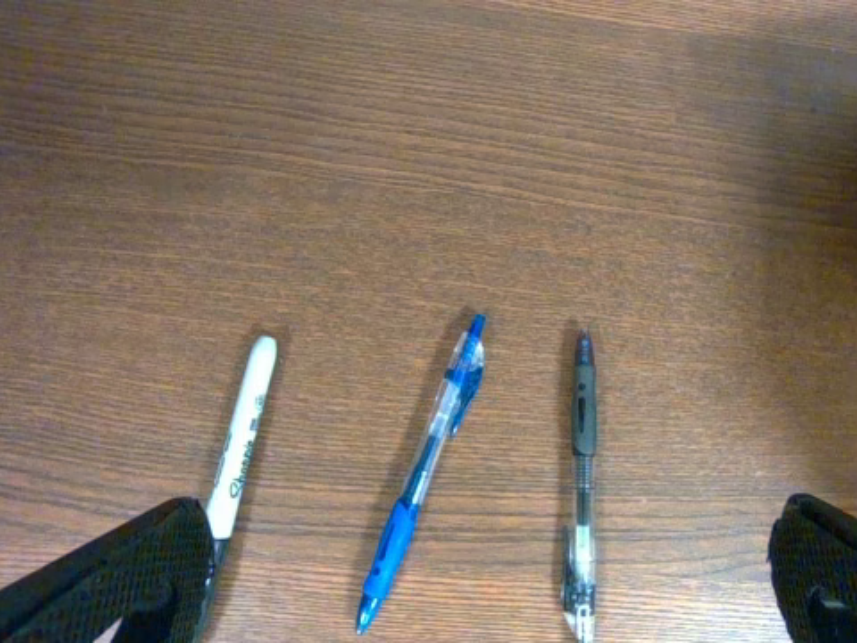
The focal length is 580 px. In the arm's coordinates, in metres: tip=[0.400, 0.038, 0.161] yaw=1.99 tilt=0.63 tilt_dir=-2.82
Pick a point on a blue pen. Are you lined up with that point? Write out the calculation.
Blue pen: pixel (466, 367)
Spot straight below the gripper: (472, 460)
Offset right in the image ≈ -0.003 m
Offset up in the image ≈ 0.042 m
Image right, in the arm's axes = (cos(yaw), sin(yaw)) = (cos(1.99), sin(1.99)) = (-0.407, 0.913)
Image up, in the arm's axes = (-sin(yaw), cos(yaw)) = (-0.913, -0.407)
Move = offset right × image right + offset up × image up = -0.003 × (-0.407, 0.913) + 0.042 × (-0.913, -0.407) = (-0.037, -0.020) m
Goal = tip + move = (0.400, 0.038) + (-0.037, -0.020) = (0.363, 0.018) m
Distance to move = √((-0.037)² + (-0.020)²) = 0.042 m
Lined up (within 0.02 m)? 0.042 ≥ 0.02, so no
